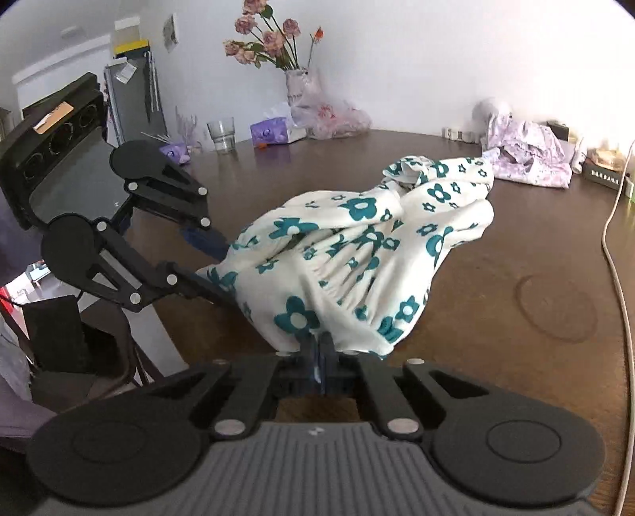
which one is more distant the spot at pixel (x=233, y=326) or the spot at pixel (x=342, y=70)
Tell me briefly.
The spot at pixel (x=342, y=70) lies farther out.
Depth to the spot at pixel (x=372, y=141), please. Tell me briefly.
The camera is 27.3 inches from the spot at pixel (x=372, y=141).
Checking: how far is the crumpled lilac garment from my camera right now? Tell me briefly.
I'd estimate 15.1 inches.
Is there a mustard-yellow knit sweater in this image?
no
